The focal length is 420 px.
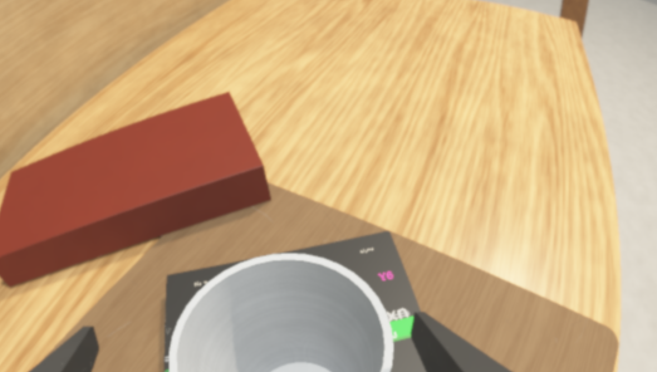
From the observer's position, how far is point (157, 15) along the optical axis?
65.7cm

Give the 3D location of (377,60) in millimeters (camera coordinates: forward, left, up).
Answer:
(525, -66, 161)

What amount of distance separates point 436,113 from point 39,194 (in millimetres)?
404

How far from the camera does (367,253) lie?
277mm

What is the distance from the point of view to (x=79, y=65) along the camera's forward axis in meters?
0.532

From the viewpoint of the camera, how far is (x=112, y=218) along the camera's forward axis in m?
0.292

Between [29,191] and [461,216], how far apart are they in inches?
15.35

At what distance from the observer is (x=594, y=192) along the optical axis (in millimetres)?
337

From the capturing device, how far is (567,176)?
354 millimetres

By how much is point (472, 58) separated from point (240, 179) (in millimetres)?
373

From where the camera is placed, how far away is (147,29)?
644mm

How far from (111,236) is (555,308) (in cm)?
34.3

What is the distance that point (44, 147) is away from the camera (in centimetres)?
45.4

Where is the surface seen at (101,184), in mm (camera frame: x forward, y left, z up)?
(320, 194, 5)
